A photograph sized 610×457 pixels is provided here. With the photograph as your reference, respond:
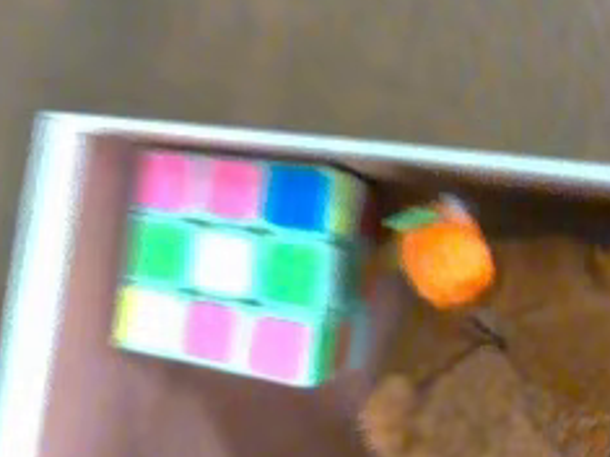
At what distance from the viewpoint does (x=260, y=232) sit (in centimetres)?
21.8

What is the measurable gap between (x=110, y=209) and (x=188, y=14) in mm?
108

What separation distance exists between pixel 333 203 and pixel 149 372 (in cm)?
8.6

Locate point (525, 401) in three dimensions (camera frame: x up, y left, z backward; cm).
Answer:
(-3.3, -4.2, -17.3)

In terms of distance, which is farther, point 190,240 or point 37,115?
point 37,115

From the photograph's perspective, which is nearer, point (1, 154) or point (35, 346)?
point (35, 346)

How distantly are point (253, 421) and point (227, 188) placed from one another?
3.69 inches

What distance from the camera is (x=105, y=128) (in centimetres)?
20.2

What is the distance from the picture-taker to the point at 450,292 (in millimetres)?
188

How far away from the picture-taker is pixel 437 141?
264mm

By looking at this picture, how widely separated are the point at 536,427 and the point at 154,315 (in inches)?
4.07

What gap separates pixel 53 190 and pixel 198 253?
0.04 meters

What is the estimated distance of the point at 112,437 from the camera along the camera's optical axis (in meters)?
0.24

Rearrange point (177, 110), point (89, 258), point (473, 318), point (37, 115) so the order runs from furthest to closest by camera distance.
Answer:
point (37, 115), point (177, 110), point (89, 258), point (473, 318)

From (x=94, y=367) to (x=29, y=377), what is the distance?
0.076 feet

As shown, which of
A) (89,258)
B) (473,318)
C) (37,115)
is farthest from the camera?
(37,115)

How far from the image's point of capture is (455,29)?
0.864 feet

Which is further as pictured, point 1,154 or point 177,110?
point 1,154

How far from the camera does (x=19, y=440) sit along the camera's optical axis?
8.02 inches

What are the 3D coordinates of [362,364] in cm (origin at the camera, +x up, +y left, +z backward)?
(-4.1, -1.7, -26.5)

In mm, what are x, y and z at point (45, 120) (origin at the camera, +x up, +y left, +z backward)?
(41, 100, -312)

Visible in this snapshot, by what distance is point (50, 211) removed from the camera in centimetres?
20.4

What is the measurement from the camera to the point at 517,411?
0.566ft
